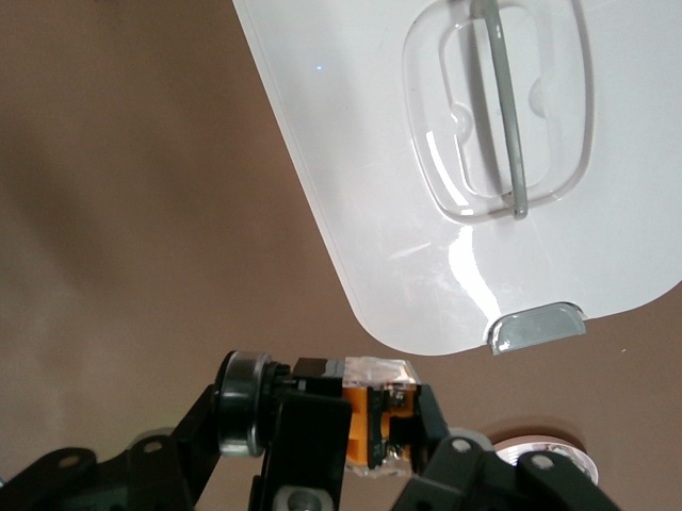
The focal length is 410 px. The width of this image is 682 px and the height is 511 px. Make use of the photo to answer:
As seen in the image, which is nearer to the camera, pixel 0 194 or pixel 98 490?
pixel 98 490

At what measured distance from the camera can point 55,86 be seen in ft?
1.22

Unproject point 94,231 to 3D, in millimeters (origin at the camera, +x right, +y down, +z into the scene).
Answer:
(-266, -30, 436)

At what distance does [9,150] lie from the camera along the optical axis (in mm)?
399

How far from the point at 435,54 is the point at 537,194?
0.335ft

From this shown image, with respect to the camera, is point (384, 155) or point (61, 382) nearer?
point (384, 155)

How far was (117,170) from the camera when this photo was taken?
0.41 meters

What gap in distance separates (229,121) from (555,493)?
14.73 inches

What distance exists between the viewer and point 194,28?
34.7cm

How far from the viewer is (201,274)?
18.00 inches

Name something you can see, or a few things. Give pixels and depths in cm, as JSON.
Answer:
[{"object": "orange switch", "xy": [371, 426], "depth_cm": 12.6}]

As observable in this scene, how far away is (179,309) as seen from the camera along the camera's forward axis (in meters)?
0.48

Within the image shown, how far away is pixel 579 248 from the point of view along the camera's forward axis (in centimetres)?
26.0

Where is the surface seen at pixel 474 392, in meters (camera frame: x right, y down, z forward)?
(0.167, 0.169, 0.526)

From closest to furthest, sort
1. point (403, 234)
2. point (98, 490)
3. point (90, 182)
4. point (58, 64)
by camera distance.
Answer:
point (98, 490)
point (403, 234)
point (58, 64)
point (90, 182)

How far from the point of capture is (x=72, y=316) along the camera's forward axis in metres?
0.49

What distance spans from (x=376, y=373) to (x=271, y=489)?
0.05 m

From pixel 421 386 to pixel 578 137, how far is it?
178 millimetres
